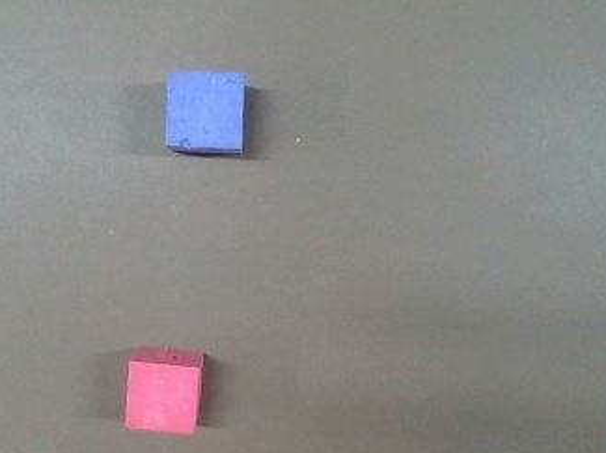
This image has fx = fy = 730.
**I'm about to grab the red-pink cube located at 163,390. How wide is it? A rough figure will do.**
0.06 metres

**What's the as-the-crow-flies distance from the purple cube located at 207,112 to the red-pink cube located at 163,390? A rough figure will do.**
0.23 metres

